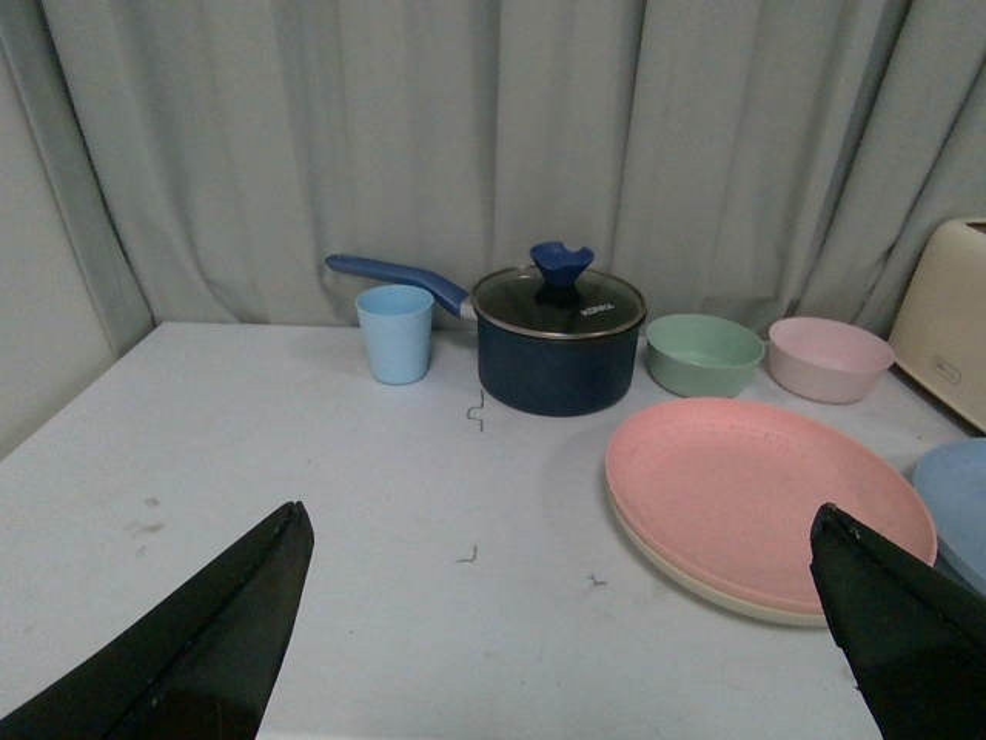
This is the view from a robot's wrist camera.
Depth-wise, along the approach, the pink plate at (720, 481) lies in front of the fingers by 30.5 cm.
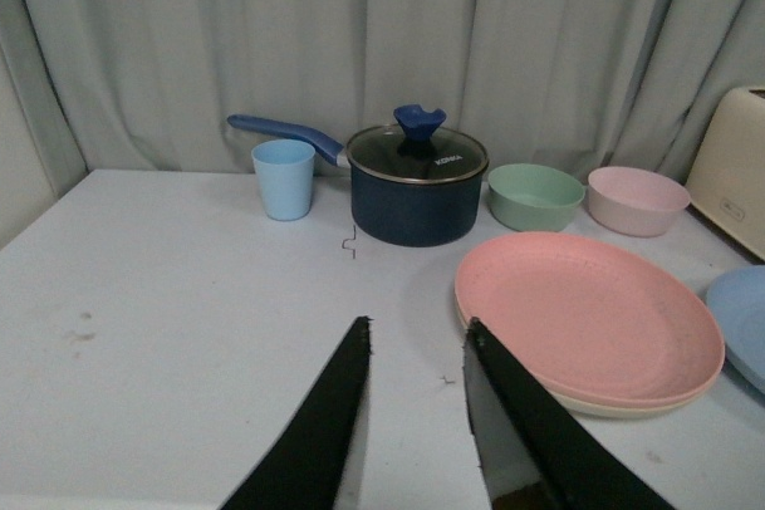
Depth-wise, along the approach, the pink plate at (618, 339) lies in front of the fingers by 25.2 cm.
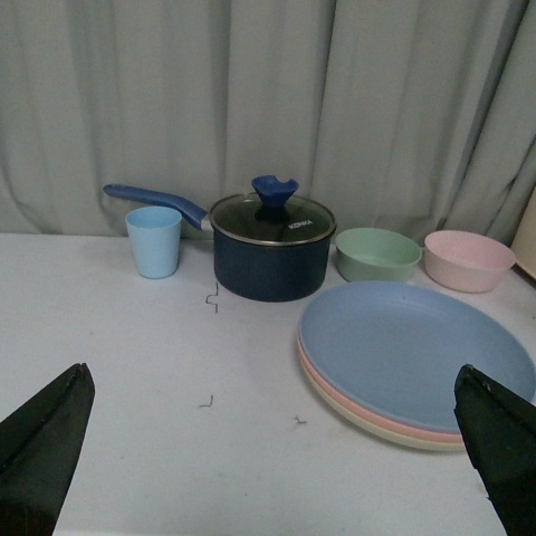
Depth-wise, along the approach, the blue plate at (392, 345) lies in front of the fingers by 30.9 cm.
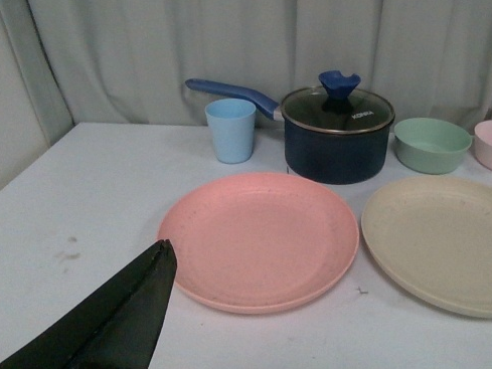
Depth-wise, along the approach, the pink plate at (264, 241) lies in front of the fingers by 28.3 cm.
